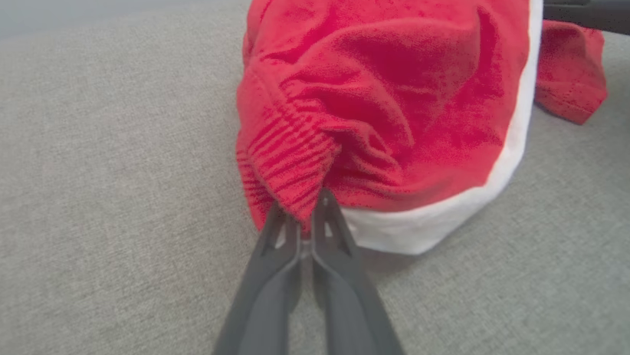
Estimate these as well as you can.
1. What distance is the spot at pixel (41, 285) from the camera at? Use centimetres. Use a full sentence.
From the viewpoint of this photo, the spot at pixel (41, 285) is 13.6 centimetres away.
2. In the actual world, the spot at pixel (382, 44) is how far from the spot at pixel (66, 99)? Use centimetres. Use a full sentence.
As the crow flies, the spot at pixel (382, 44) to the spot at pixel (66, 99) is 19.3 centimetres.
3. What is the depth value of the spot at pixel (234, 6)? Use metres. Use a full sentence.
From the viewpoint of this photo, the spot at pixel (234, 6) is 0.317 metres away.
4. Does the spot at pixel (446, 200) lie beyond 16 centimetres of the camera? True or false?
false
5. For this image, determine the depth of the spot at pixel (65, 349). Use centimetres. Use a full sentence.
The spot at pixel (65, 349) is at a depth of 12.4 centimetres.
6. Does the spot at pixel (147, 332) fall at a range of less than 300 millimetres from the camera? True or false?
true
